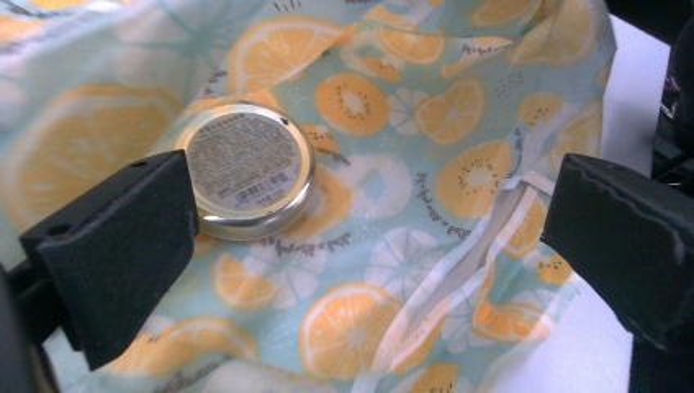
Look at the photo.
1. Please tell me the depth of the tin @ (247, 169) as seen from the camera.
Roughly 165 millimeters.
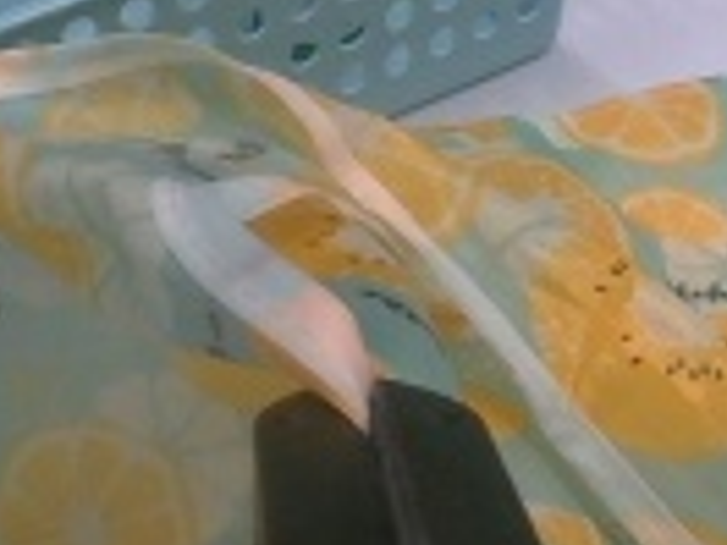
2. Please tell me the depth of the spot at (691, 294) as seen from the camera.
Roughly 312 millimeters.
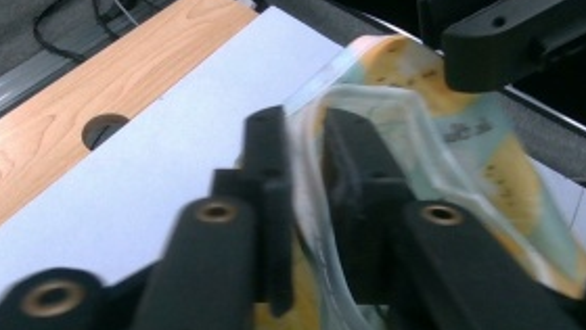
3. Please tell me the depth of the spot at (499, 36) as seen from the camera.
Roughly 136 millimeters.
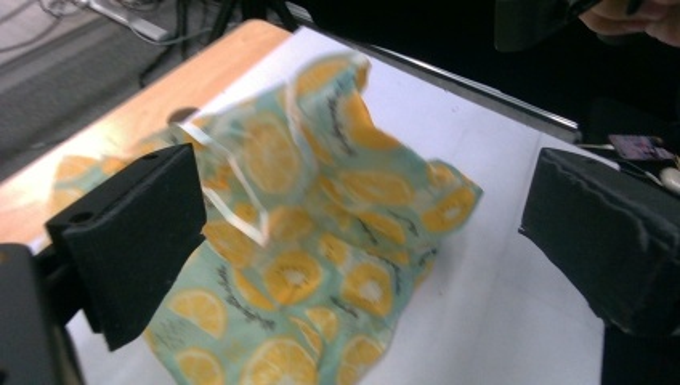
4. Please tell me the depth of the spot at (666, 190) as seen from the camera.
Roughly 743 millimeters.
